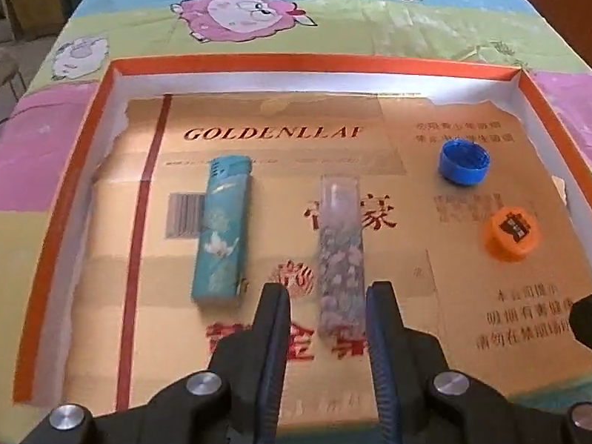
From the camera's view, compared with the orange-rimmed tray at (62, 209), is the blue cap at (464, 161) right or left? Right.
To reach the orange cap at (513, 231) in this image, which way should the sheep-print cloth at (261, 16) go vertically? Down.
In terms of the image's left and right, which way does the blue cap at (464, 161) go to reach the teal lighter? Left.
